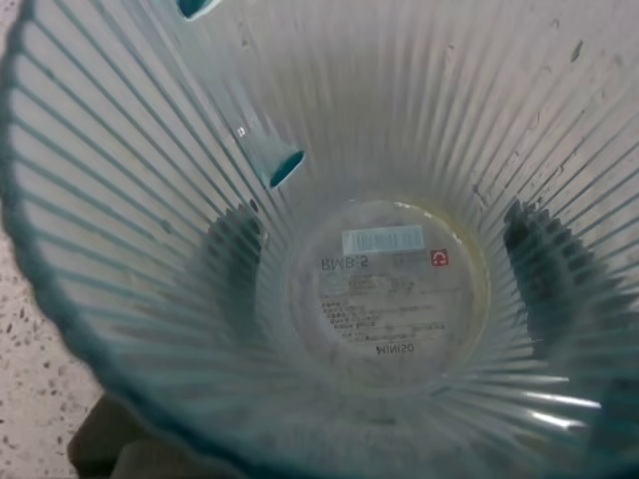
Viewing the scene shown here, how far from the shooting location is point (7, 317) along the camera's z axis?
18.4 cm

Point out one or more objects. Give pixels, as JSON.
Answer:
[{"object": "cup", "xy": [389, 293]}]

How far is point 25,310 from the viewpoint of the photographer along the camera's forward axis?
183mm

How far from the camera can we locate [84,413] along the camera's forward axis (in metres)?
0.166

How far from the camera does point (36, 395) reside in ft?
0.566

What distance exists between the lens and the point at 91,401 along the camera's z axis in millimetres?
167
